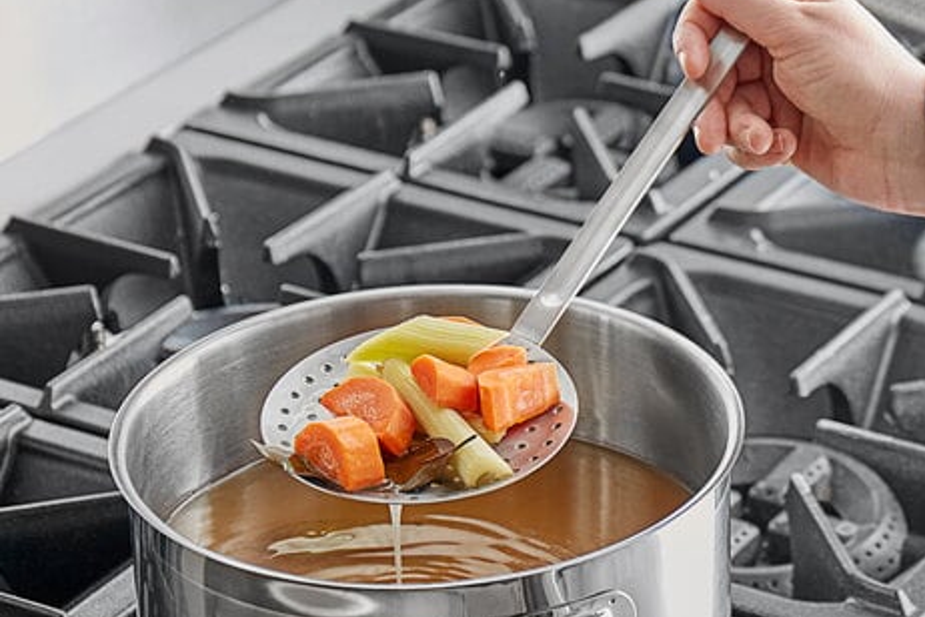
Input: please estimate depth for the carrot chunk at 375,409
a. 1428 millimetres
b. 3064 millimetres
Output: a
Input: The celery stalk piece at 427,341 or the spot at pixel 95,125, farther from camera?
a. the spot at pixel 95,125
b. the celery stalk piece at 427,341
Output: a
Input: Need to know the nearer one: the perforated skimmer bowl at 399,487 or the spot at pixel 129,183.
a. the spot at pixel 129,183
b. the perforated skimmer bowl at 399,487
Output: b
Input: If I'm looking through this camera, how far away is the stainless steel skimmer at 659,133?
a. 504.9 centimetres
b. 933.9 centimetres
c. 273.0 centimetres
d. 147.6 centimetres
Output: d
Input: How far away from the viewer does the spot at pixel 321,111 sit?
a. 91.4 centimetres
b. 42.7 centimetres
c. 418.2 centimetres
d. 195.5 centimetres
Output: d
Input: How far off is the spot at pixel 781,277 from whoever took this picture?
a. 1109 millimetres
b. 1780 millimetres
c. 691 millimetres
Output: b
